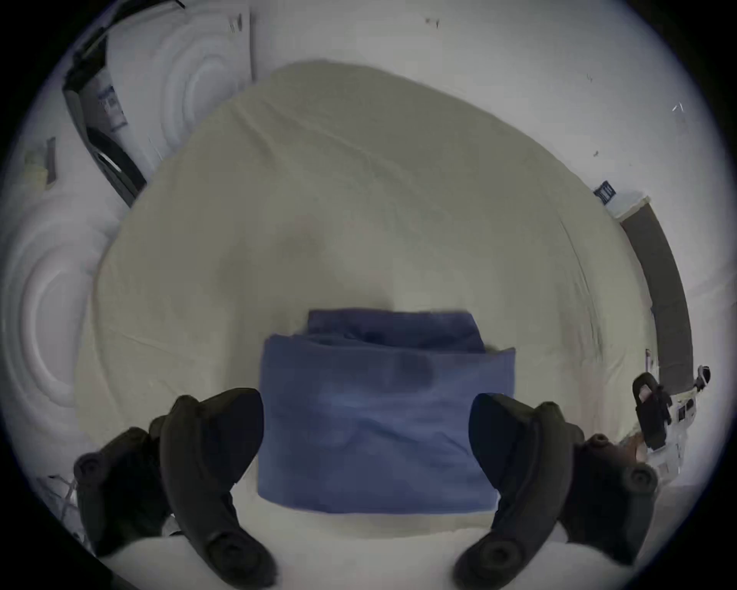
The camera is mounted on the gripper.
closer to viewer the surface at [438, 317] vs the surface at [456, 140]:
The surface at [438, 317]
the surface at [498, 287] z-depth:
25.9 centimetres
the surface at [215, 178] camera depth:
24.0 centimetres
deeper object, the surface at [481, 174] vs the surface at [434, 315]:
The surface at [481, 174]
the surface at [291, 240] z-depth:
22.7 centimetres
